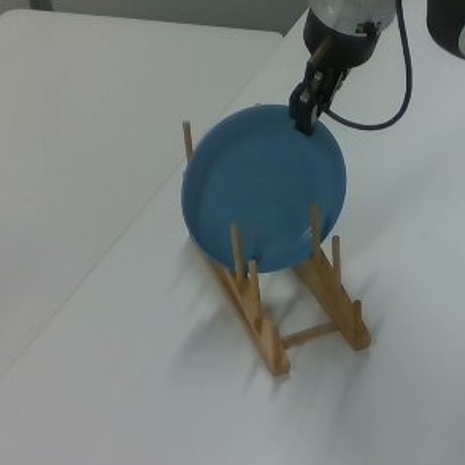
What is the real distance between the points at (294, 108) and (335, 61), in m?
0.073
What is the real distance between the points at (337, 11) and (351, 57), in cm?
6.8
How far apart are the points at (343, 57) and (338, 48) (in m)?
0.014
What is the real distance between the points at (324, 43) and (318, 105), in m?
0.096
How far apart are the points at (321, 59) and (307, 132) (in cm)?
12.9
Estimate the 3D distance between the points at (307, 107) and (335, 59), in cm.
5.6
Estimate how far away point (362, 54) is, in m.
0.946
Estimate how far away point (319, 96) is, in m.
1.010
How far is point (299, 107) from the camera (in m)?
0.989
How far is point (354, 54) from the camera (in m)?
0.940
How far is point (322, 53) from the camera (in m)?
0.944
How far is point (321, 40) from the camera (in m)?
0.935
